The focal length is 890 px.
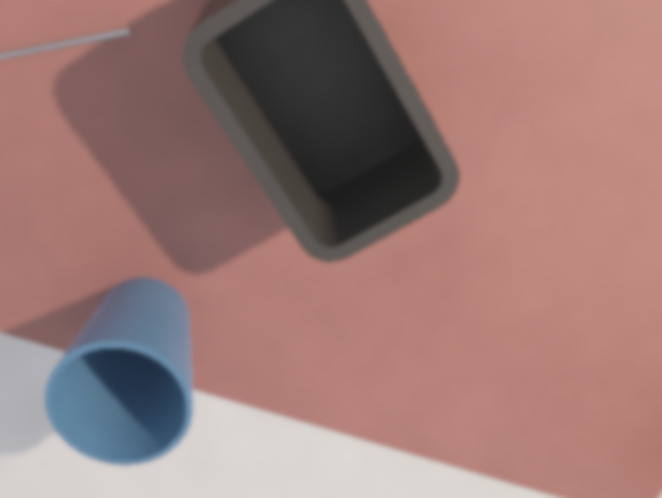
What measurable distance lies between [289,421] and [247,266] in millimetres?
102

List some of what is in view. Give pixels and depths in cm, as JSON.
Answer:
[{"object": "cup", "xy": [125, 384], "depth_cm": 45.4}, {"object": "bin", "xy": [320, 102], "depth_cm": 42.8}]

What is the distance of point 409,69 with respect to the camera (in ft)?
1.400

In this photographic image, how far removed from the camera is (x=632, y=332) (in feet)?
1.611

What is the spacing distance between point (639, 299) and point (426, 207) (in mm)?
168

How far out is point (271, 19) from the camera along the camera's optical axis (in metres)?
0.411

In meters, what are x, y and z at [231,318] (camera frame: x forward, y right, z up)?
(0.477, -0.054, -0.037)

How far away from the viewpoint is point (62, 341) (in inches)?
18.83

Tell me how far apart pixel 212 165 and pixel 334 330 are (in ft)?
0.370

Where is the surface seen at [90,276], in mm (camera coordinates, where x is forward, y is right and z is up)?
(463, -127, -14)

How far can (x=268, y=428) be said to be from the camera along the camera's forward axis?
0.510m

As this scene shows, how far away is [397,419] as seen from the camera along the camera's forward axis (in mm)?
508

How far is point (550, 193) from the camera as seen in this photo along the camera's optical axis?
17.95 inches

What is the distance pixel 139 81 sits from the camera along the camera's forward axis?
0.422 metres
